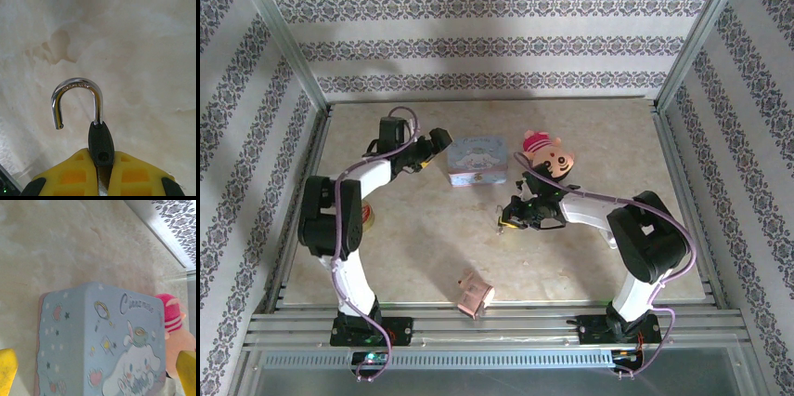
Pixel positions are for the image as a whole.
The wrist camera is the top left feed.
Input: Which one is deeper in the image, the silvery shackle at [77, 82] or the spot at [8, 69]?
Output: The spot at [8, 69], by depth.
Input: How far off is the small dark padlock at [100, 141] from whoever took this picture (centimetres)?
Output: I'd estimate 8.3 cm.
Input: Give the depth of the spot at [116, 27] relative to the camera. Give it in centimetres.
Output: Roughly 9.5 cm from the viewpoint.
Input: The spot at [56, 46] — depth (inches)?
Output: Depth: 5.3 in.
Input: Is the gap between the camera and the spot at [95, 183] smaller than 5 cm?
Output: nope
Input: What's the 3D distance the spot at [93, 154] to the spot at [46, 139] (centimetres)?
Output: I get 13.6 cm.
